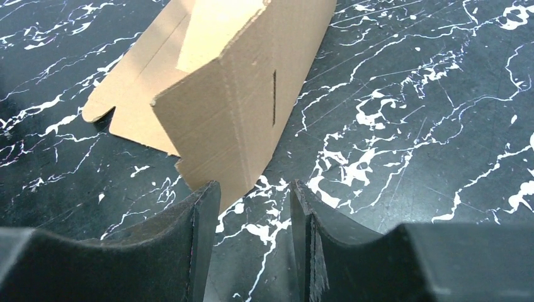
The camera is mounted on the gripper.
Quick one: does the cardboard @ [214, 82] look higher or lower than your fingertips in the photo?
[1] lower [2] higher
2
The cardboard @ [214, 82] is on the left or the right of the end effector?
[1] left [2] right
1
